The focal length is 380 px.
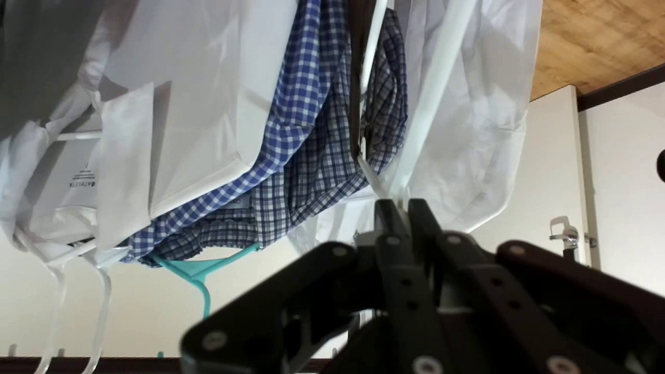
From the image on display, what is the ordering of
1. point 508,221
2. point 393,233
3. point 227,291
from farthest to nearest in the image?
point 508,221 → point 227,291 → point 393,233

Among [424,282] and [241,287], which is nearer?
[424,282]

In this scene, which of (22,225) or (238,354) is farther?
(22,225)

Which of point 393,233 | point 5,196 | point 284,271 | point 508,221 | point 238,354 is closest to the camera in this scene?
point 238,354

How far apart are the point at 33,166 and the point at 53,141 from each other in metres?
0.037

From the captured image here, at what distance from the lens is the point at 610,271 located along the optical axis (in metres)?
2.270

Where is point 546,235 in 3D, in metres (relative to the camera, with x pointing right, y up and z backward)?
(1.414, -0.316, -2.547)

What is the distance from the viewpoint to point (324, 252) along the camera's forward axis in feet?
0.393

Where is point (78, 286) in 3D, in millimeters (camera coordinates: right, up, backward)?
(-1188, -456, -1769)

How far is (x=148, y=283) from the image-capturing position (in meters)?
1.926

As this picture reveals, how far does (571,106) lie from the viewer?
8.801 feet

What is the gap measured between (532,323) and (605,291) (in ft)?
0.114

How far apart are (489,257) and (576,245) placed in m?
2.680

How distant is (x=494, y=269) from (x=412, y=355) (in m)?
0.044

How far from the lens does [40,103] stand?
428 mm

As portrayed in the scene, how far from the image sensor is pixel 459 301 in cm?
11.1

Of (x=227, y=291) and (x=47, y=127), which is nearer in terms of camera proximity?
(x=47, y=127)

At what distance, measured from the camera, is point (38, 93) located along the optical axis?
43.2 centimetres

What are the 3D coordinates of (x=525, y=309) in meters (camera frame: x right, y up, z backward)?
(0.044, -0.028, -0.087)

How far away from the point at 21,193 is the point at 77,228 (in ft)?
0.213

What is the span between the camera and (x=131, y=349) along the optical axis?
1.847 meters

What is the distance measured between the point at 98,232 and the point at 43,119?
0.157 m

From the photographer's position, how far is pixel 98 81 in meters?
0.401
